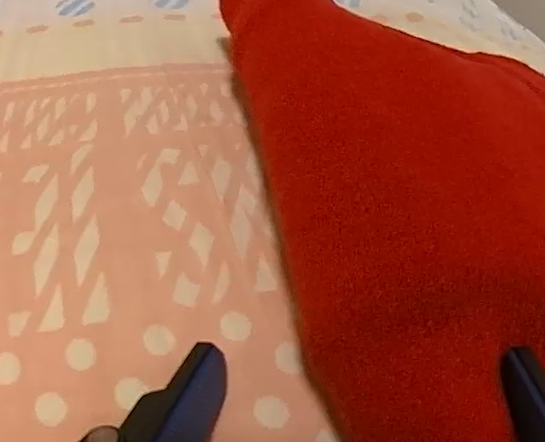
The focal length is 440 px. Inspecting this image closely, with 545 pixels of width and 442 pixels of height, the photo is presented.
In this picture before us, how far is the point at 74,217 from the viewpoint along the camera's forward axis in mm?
139

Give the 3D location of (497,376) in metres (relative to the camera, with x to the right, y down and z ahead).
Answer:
(0.055, 0.039, 0.094)

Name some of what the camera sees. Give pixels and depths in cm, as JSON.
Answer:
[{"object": "red knitted garment", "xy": [442, 205], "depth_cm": 11.8}]

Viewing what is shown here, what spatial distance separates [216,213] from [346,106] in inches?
2.22

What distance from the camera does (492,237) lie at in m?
0.11

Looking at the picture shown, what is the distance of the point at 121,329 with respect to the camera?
115 millimetres

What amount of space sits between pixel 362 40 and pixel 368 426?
14.2cm

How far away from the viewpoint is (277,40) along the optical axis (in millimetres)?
175

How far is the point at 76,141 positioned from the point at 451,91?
148 mm

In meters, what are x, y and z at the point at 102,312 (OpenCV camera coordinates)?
(-0.049, 0.025, 0.118)

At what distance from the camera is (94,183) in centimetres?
15.0

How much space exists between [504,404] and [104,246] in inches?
4.81

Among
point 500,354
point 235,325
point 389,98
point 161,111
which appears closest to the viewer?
point 500,354

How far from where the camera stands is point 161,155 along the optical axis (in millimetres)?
167

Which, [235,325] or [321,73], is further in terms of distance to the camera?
[321,73]

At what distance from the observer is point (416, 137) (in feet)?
0.44

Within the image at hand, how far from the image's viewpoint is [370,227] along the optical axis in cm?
11.6

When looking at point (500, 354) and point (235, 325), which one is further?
point (235, 325)
